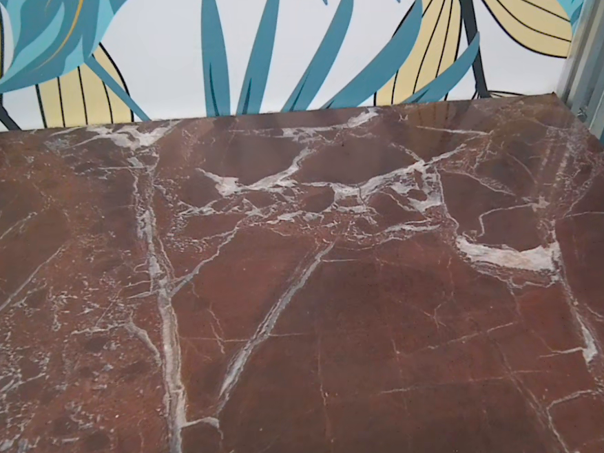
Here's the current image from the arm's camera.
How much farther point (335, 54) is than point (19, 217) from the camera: 9.6 cm.
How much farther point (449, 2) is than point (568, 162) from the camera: 6.3 cm.
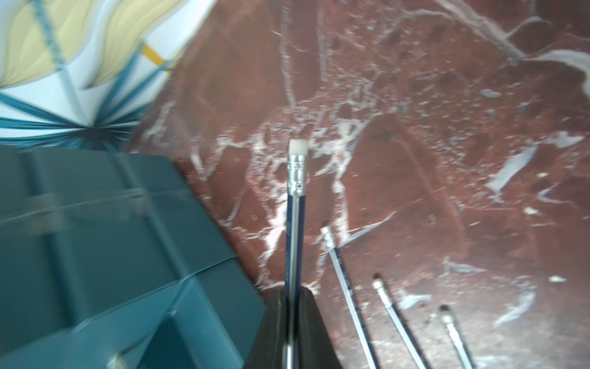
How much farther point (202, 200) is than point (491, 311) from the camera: 16.5 cm.
